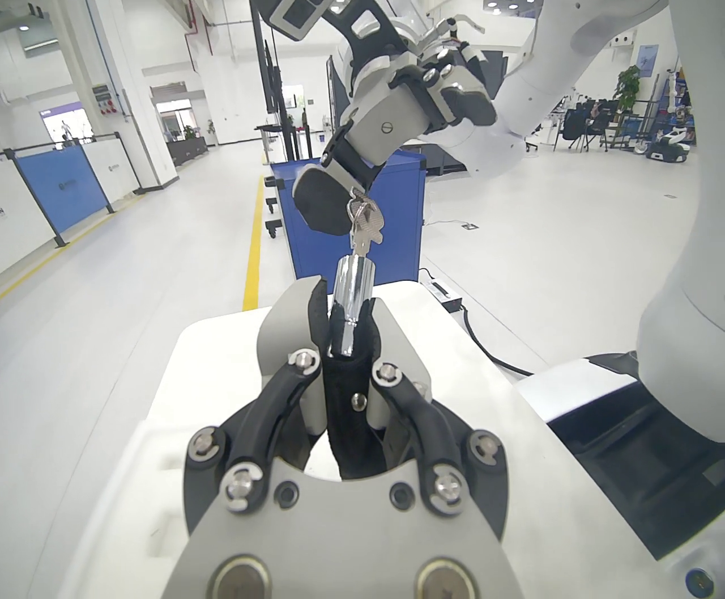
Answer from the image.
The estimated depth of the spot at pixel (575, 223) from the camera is 8 ft.
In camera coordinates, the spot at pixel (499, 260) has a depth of 7 ft.
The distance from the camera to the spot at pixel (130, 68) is 14 ft.
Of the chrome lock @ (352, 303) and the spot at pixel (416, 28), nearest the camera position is the chrome lock @ (352, 303).
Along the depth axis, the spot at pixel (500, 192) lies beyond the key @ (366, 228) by 11 ft.
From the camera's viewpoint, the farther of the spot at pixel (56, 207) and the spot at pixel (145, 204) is the spot at pixel (145, 204).
